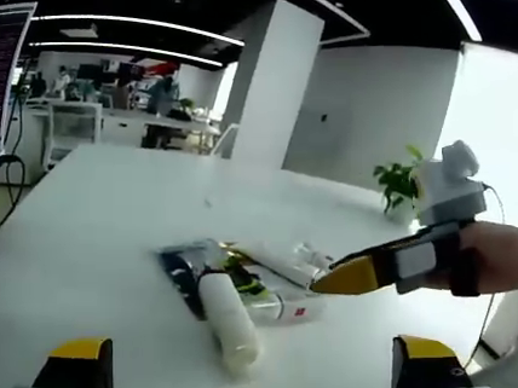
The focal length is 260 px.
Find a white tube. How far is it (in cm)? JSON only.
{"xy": [230, 322], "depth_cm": 25.2}
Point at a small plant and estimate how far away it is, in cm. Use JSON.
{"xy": [397, 181], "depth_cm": 99.6}
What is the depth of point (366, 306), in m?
0.395
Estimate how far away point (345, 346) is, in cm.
30.0
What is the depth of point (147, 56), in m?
4.681
